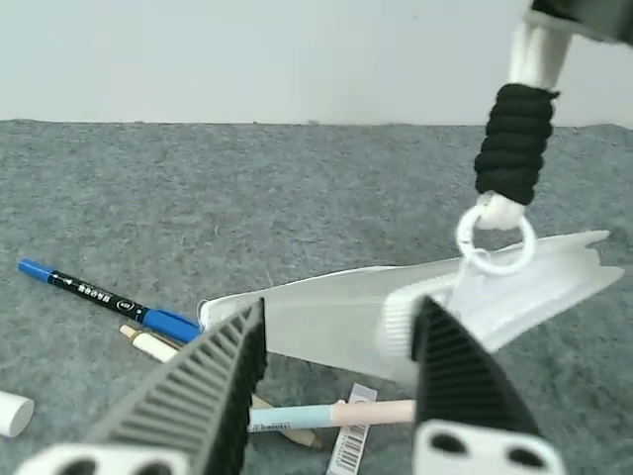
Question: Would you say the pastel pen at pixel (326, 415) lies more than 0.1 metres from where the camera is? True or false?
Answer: True.

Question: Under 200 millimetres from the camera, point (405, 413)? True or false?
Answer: False.

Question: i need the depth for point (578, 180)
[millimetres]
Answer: Roughly 546 millimetres.

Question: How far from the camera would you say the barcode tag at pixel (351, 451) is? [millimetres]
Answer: Its depth is about 270 millimetres.

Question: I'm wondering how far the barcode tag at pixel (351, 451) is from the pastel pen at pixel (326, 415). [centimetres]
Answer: Roughly 2.5 centimetres in a straight line.

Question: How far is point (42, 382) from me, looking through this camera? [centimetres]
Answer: It's roughly 27.4 centimetres from the lens.

